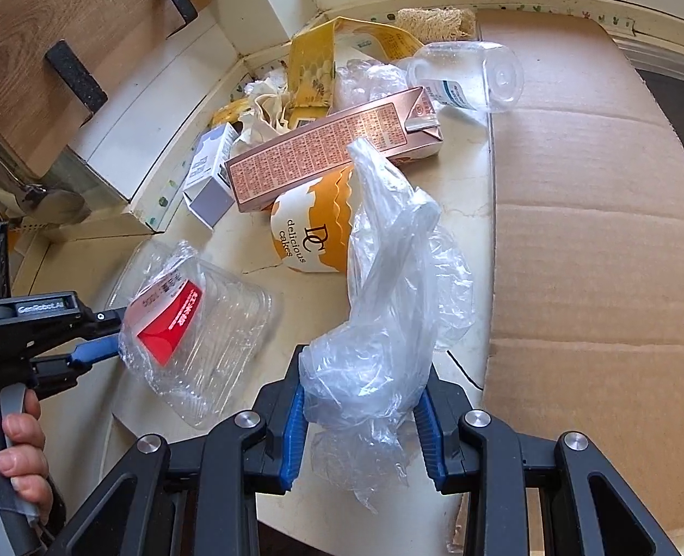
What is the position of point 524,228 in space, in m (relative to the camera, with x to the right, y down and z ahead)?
(0.110, -0.029, 0.186)

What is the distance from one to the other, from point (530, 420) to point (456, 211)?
0.136m

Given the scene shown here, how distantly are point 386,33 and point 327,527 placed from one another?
38.7cm

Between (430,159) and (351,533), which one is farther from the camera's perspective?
(430,159)

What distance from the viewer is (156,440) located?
6.7 centimetres

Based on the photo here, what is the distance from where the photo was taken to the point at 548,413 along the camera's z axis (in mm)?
140

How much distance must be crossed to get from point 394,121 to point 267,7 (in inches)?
12.14

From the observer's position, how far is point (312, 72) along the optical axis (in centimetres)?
25.4

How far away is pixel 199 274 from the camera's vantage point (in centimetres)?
26.9

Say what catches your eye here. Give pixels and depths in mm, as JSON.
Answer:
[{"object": "crumpled plastic bag", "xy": [388, 316], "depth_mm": 105}]

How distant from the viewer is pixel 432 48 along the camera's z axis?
9.04 inches

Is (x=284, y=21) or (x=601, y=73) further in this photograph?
(x=284, y=21)

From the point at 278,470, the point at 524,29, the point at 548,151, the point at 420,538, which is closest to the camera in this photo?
the point at 278,470

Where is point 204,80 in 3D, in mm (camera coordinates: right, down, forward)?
(-186, -264, 384)

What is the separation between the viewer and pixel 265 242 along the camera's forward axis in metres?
0.260

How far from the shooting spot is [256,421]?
7.8cm

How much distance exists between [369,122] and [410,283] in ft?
0.530

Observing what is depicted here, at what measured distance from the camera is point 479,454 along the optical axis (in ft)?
0.224
